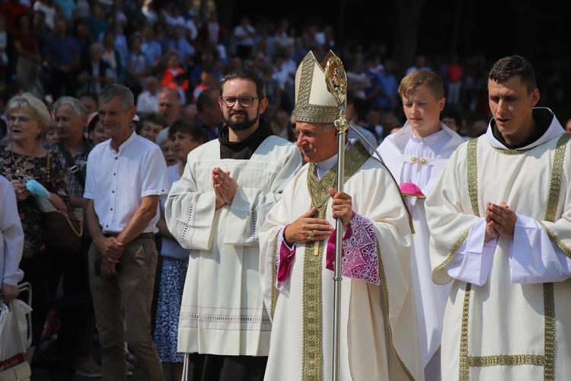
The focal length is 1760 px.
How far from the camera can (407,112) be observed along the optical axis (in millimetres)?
13539

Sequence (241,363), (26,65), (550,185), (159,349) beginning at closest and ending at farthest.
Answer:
(550,185)
(241,363)
(159,349)
(26,65)

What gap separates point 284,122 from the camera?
24125 millimetres

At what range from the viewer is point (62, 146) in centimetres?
1636

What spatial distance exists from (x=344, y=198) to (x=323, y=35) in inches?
1593

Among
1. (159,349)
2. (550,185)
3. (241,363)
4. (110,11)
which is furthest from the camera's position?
(110,11)

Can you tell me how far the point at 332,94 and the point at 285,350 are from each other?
1.53 meters

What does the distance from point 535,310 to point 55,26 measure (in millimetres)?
22419

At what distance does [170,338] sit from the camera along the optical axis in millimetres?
14875

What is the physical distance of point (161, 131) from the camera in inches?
695

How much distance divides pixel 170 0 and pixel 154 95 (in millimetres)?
22471

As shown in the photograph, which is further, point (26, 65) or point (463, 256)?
point (26, 65)

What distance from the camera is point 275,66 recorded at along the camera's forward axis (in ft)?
135

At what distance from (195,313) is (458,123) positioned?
8521 mm

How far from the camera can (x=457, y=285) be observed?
10.1 m

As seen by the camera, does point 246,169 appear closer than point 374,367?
No

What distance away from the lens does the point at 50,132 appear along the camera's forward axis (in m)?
18.2

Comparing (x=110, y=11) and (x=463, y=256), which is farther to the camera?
(x=110, y=11)

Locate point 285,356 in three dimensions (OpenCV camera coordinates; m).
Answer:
(0.00, 0.97, 10.30)

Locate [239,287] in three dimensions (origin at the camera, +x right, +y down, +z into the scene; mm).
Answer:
(-306, 646, 11695)

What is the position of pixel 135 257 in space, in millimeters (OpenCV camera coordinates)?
(-1146, 513, 13398)

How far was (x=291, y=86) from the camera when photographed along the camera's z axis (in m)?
40.6

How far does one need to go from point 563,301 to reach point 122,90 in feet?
17.6
